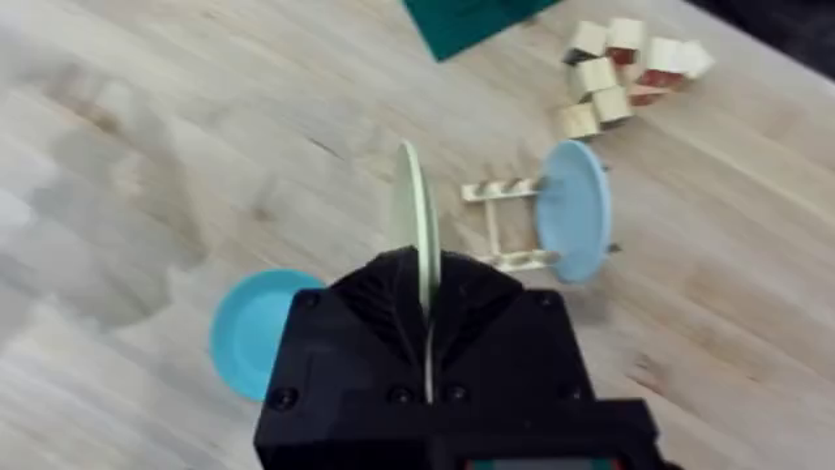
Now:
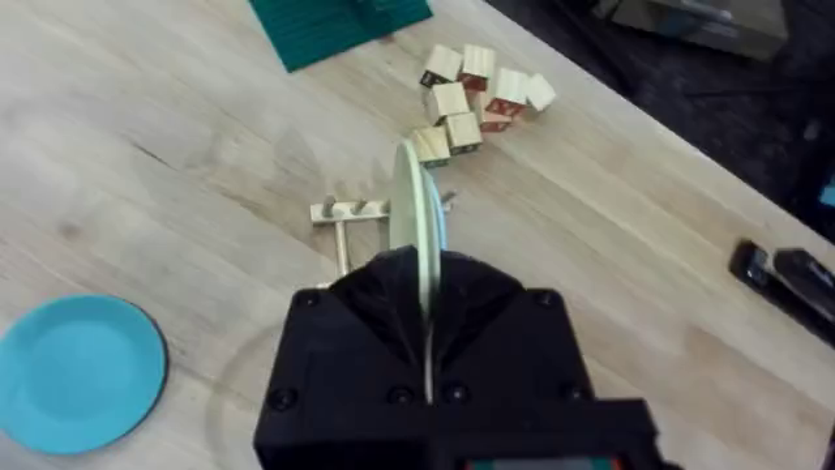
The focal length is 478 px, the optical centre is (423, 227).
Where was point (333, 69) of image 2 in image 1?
[478, 56]
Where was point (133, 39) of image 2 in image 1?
[304, 45]
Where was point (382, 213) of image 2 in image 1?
[531, 191]
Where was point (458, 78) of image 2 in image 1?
[605, 53]
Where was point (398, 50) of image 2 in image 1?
[541, 31]
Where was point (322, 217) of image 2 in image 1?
[474, 196]
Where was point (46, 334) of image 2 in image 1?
[250, 302]
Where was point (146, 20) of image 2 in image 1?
[313, 26]
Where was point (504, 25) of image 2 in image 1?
out of view
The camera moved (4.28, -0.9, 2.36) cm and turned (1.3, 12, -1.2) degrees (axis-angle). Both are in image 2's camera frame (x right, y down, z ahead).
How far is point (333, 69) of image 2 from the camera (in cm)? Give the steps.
Same point in image 1: (478, 56)
Lens distortion: small
Corrected for the turn = (478, 56) rotated by (-1.3, -12, 1.2) degrees = (381, 69)
Parallax in x = 381 - 333 = 48 px
Pixels from centre = 381 - 423 = -42 px
Depth = (focal length × move right - pixels from centre × move ahead) / parallax = (478 × 4.28 - (-42) × 2.36) / 48 = (2045.84 - (-99.12)) / 48 = 2144.96 / 48 = 44.7 cm
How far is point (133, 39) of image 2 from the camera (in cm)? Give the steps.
Same point in image 1: (304, 45)
Lens distortion: small
Corrected for the turn = (304, 45) rotated by (-1.3, -12, 1.2) degrees = (196, 40)
Parallax in x = 196 - 133 = 63 px
Pixels from centre = 196 - 423 = -227 px
Depth = (focal length × move right - pixels from centre × move ahead) / parallax = (478 × 4.28 - (-227) × 2.36) / 63 = (2045.84 - (-535.72)) / 63 = 2581.56 / 63 = 41.0 cm
